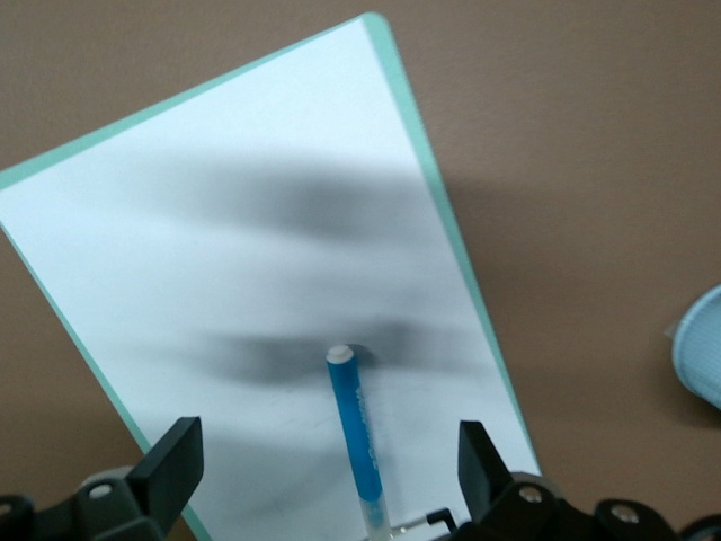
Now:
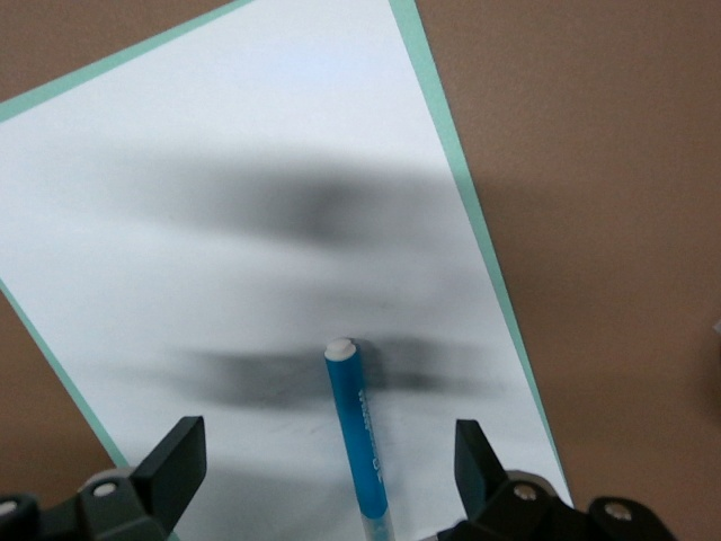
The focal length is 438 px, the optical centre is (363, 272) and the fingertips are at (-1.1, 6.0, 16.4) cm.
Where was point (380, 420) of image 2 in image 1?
[371, 397]
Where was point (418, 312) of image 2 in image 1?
[403, 300]
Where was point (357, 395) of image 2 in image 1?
[354, 392]
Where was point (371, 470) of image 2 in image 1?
[367, 458]
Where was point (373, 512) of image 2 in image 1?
[369, 495]
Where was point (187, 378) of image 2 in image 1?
[200, 357]
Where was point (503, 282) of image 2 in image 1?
[473, 274]
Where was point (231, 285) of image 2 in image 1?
[239, 275]
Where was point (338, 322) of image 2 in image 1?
[335, 311]
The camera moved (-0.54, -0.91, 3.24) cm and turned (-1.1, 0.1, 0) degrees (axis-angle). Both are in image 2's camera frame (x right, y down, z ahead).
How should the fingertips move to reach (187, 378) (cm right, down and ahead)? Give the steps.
Same point in image 1: (200, 357)
Lens distortion: small
Corrected for the turn = (200, 357) rotated by (1.1, -0.1, 0) degrees = (200, 348)
Parallax in y = 348 − 378 = -30 px
Pixels from centre = 348 − 272 = 76 px
Depth = (focal length × move down − pixels from centre × move ahead) ÷ parallax = (438 × (-0.91) − 76 × 3.24) ÷ (-30) = (-398.58 − 246.24) ÷ (-30) = -644.82 ÷ (-30) = 21.5 cm
Right of the camera = (x − centre x) × depth ÷ focal length = (187 − 363) × 21.5 ÷ 438 = -8.6 cm
Down from the camera = (y − centre y) × depth ÷ focal length = (378 − 272) × 21.5 ÷ 438 = 5.2 cm
From the fingertips = (right, down, depth) − fingertips = (-8.6, 5.2, 21.5) − (-1.1, 6.0, 16.4) = (-7.5, -0.8, 5.1) cm
Is that point where the fingertips would close? no
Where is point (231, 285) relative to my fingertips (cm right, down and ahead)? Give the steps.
Same point in image 1: (239, 275)
Lens distortion: small
Corrected for the turn = (239, 275) rotated by (1.1, -0.1, 0) degrees = (238, 267)
Parallax in y = 267 − 285 = -18 px
Pixels from centre = 267 − 272 = -5 px
Depth = (focal length × move down − pixels from centre × move ahead) ÷ parallax = (438 × (-0.91) − (-5) × 3.24) ÷ (-18) = (-398.58 − (-16.2)) ÷ (-18) = -382.38 ÷ (-18) = 21.2 cm
Right of the camera = (x − centre x) × depth ÷ focal length = (231 − 363) × 21.2 ÷ 438 = -6.4 cm
Down from the camera = (y − centre y) × depth ÷ focal length = (285 − 272) × 21.2 ÷ 438 = 0.6 cm
From the fingertips = (right, down, depth) − fingertips = (-6.4, 0.6, 21.2) − (-1.1, 6.0, 16.4) = (-5.3, -5.4, 4.8) cm
Is that point where the fingertips would close? no
